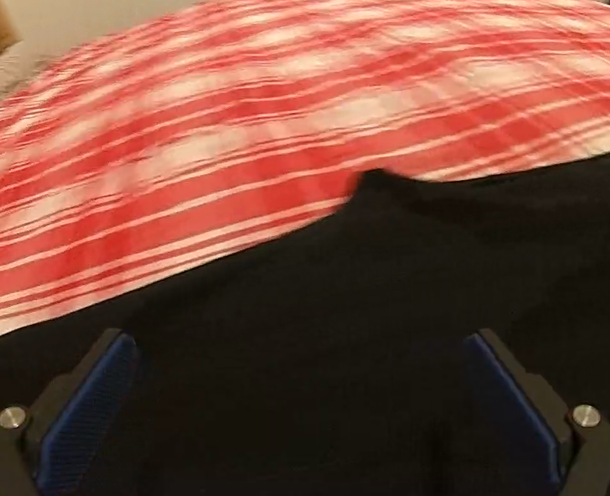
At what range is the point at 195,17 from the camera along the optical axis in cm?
88.1

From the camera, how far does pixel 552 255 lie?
0.181m

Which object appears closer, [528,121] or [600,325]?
[600,325]

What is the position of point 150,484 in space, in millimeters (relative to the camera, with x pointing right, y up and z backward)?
(-60, -96, -129)

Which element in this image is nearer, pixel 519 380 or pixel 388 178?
pixel 519 380

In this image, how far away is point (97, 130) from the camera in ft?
1.419

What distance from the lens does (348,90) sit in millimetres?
392

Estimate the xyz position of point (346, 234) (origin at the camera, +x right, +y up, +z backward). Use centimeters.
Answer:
(2.3, 0.7, -21.5)

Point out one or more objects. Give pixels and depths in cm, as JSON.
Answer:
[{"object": "pants", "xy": [437, 296], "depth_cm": 17.9}, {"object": "bed", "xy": [243, 82], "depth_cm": 44.7}]

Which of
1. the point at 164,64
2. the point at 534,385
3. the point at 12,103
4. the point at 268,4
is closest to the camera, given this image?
the point at 534,385

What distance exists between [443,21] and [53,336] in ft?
2.033

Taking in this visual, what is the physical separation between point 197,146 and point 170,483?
0.294 meters

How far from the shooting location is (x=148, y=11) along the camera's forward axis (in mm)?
1692

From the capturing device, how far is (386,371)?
157 millimetres

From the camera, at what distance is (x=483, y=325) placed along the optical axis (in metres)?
0.164

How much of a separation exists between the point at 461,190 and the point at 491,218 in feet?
0.105

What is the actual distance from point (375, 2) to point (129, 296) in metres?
0.732

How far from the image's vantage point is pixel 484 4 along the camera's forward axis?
1.878 ft
